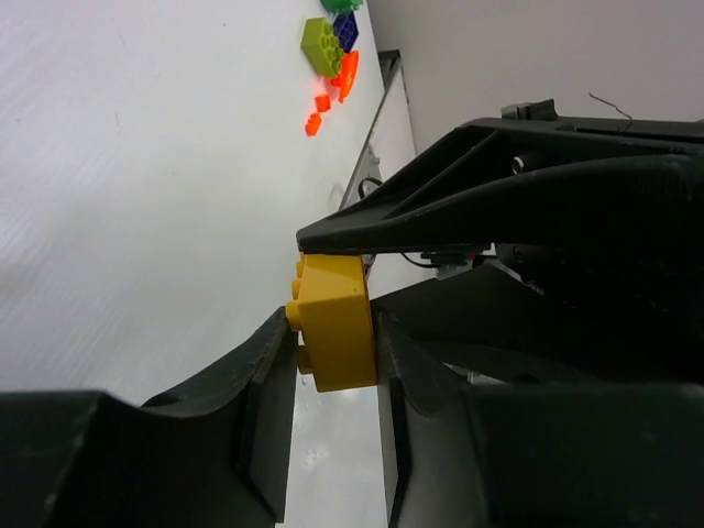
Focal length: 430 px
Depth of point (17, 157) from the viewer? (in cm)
Looks like 17.8cm.

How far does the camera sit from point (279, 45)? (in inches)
About 14.4in from the camera.

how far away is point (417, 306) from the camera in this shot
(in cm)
I'd estimate 16.4cm.

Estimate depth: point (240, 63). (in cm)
It's about 31.6cm away.

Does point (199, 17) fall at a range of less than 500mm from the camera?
Yep.

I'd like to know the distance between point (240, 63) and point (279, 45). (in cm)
Roughly 6.7cm.

